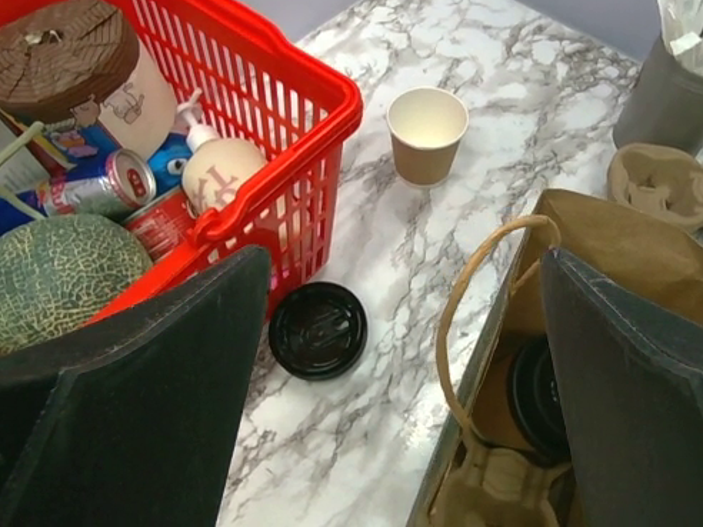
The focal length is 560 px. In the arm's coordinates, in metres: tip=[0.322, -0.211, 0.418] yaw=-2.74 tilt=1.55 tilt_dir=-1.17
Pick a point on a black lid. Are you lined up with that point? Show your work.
Black lid: at (317, 330)
Where the gripper would land if lowered vertically: (390, 513)
Error right in the image ≈ -0.075 m
Error up in the image ≈ 0.147 m
Image right, in the arm's axes = (cos(yaw), sin(yaw)) = (cos(-2.74), sin(-2.74)) = (-0.920, -0.391)
Image up, in the arm's axes = (-sin(yaw), cos(yaw)) = (0.391, -0.920)
Move = error right × image right + error up × image up = -0.075 × (-0.920, -0.391) + 0.147 × (0.391, -0.920) = (0.126, -0.106) m
Target = tip + move = (0.322, -0.211) + (0.126, -0.106) = (0.448, -0.317) m
Distance to move = √(0.126² + (-0.106)²) = 0.165 m
Lined up (within 0.02 m)? 0.165 ≥ 0.02, so no
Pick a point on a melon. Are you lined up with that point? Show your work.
Melon: at (52, 277)
Where the gripper would land if lowered vertically: (390, 513)
Error right in the image ≈ -0.242 m
Error up in the image ≈ 0.116 m
Image right, in the arm's axes = (cos(yaw), sin(yaw)) = (cos(-2.74), sin(-2.74)) = (-0.920, -0.391)
Image up, in the arm's axes = (-sin(yaw), cos(yaw)) = (0.391, -0.920)
Move = error right × image right + error up × image up = -0.242 × (-0.920, -0.391) + 0.116 × (0.391, -0.920) = (0.268, -0.012) m
Target = tip + move = (0.322, -0.211) + (0.268, -0.012) = (0.590, -0.223) m
Distance to move = √(0.268² + (-0.012)²) = 0.268 m
Lined up (within 0.02 m)? 0.268 ≥ 0.02, so no
